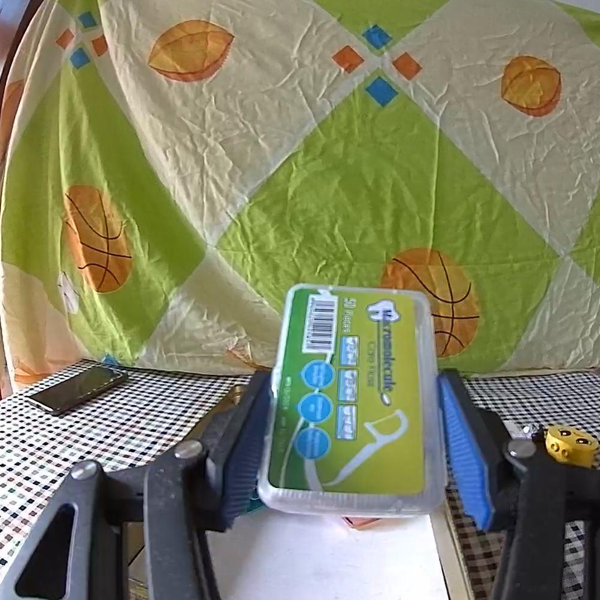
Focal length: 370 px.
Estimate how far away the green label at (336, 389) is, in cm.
10.8
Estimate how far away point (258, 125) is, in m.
0.466
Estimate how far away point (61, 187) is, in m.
0.432
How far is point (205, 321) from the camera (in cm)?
50.5
